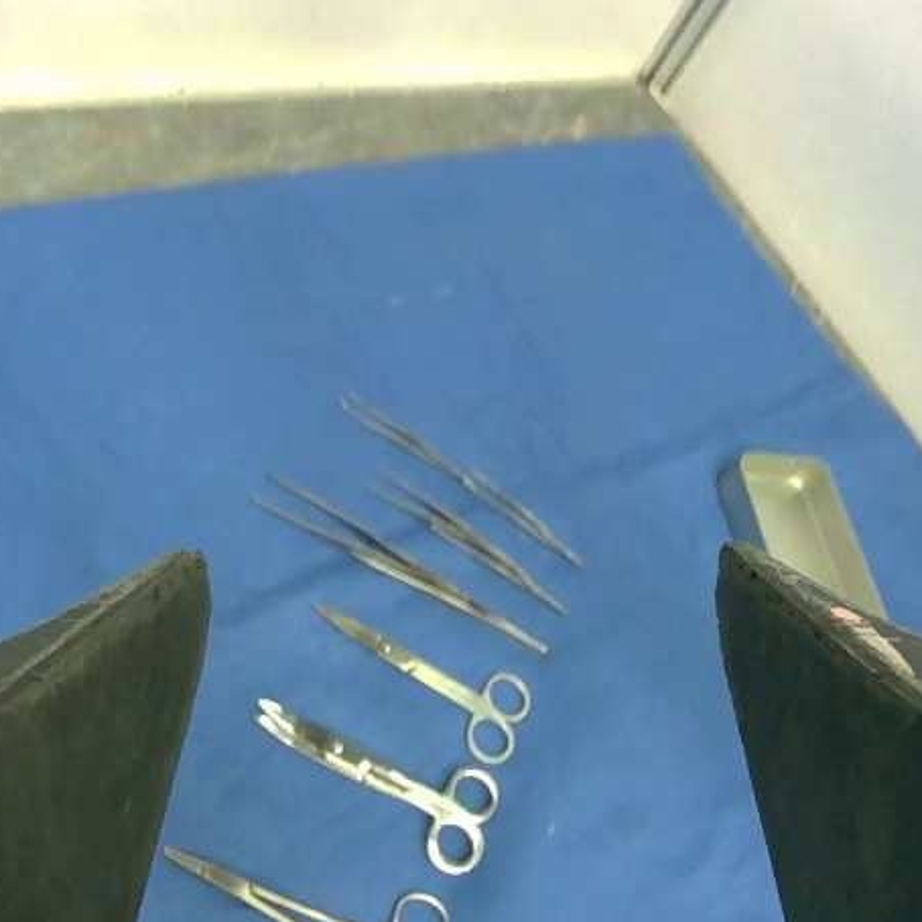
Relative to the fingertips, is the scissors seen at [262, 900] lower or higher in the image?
In the image, the scissors seen at [262, 900] appears lower than the fingertips.
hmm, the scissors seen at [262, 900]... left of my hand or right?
Easy: left.
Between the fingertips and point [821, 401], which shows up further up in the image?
In the image, point [821, 401] appears further up.
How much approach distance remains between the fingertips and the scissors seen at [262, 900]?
0.7 in more.
